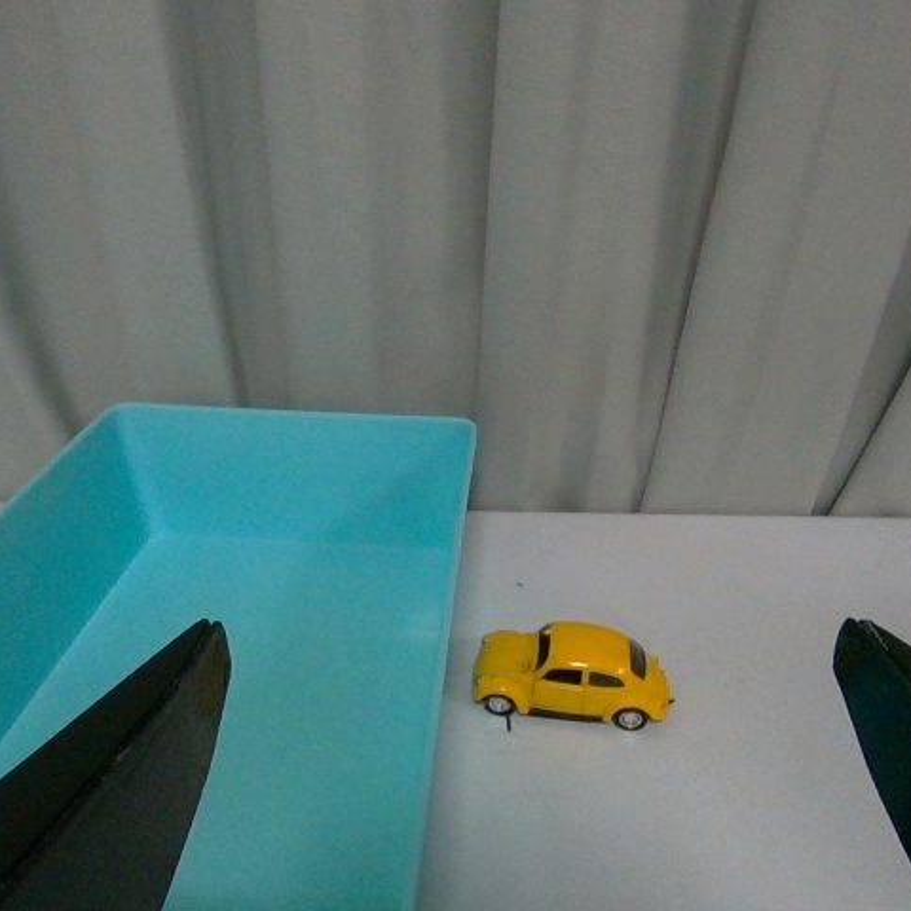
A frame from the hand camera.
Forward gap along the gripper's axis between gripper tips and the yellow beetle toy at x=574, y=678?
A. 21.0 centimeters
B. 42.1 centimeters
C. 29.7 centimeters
A. 21.0 centimeters
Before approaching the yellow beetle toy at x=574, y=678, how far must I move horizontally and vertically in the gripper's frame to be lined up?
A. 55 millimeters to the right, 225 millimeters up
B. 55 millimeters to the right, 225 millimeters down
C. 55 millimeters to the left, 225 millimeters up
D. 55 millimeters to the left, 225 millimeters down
B. 55 millimeters to the right, 225 millimeters down
